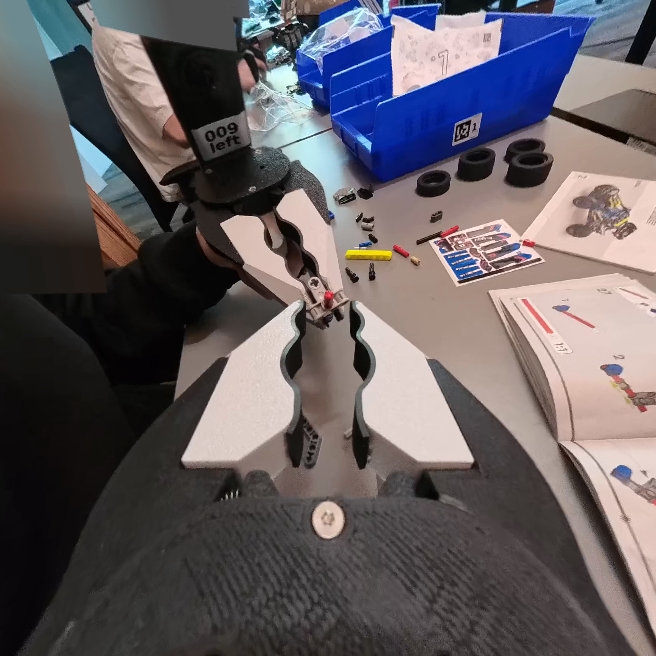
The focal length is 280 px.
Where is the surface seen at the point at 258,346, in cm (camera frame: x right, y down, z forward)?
(-2.5, 0.7, 9.9)

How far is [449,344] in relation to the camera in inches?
9.45

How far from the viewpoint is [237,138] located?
8.06 inches

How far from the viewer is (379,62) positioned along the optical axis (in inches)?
18.29

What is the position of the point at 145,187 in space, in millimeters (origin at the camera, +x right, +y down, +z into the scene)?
(-720, -553, 1085)

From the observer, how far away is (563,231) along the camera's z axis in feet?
0.92

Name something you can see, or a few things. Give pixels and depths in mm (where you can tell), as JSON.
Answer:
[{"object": "dark bent beam", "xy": [312, 443], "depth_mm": 211}, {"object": "grey beam", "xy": [319, 292]}, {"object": "blue bin", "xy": [426, 127], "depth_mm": 373}, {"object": "yellow beam", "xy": [368, 254], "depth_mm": 323}, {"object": "sticker sheet", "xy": [486, 250], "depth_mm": 293}]

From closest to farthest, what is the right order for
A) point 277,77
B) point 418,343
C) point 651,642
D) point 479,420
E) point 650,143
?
1. point 479,420
2. point 651,642
3. point 418,343
4. point 650,143
5. point 277,77

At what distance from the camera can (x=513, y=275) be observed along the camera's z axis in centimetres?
26.5

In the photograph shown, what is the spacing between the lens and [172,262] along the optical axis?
28.5cm

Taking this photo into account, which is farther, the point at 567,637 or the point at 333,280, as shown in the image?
the point at 333,280

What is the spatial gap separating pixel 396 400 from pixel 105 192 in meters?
4.24

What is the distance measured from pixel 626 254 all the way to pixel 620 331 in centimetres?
10.7

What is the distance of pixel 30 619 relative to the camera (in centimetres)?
14.3

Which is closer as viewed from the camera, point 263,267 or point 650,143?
point 263,267

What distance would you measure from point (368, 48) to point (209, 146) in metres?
0.64

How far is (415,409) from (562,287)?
25.6 centimetres

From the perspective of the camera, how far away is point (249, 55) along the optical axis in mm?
735
